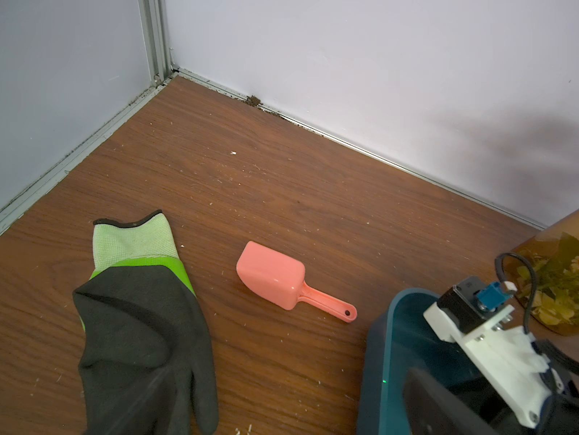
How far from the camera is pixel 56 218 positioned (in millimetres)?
269

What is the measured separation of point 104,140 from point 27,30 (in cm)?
12.1

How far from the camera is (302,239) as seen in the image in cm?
34.4

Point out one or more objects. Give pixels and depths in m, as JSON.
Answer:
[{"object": "glove", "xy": [139, 320], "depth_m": 0.216}]

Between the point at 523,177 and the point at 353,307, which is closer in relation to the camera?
the point at 353,307

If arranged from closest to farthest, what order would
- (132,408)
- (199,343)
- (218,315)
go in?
(132,408), (199,343), (218,315)

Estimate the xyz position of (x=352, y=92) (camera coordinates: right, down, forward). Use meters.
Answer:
(0.121, -0.220, 0.486)

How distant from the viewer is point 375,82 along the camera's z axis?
46.5 centimetres

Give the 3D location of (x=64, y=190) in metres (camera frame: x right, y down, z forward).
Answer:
(-0.273, -0.030, 0.292)

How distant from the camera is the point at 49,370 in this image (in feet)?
0.63

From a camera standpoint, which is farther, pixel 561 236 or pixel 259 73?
pixel 259 73

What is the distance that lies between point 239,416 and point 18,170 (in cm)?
38.1

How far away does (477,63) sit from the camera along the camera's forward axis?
0.41m

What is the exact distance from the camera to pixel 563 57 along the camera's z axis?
383mm

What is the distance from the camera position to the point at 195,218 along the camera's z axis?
31.5 cm

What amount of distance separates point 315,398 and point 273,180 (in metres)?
0.28

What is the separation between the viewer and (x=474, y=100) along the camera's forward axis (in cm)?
44.5

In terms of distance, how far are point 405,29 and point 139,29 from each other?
441 millimetres
